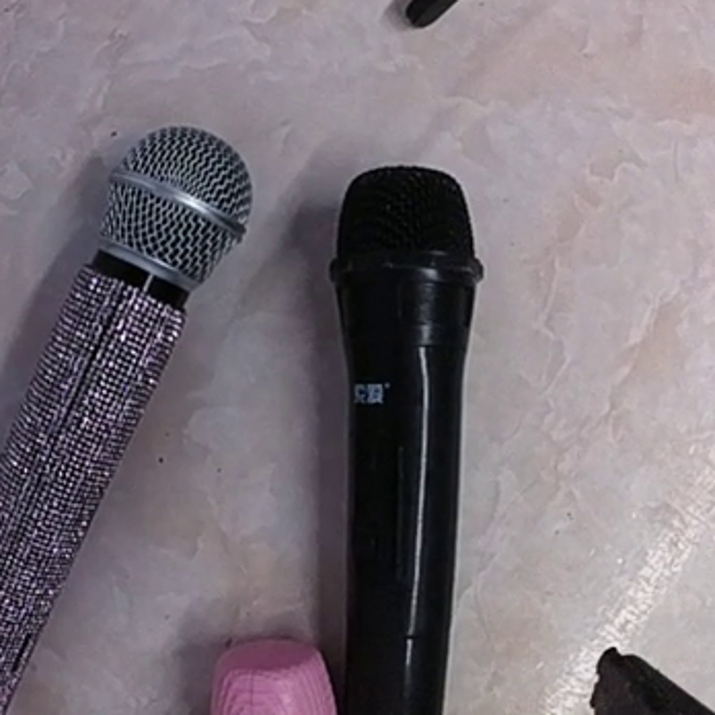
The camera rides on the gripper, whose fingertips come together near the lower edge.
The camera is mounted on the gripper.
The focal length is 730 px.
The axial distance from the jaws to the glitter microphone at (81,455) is 13.1 cm.
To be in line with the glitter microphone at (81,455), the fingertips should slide 6.5 cm to the left.
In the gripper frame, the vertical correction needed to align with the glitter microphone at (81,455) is 4.5 cm down.
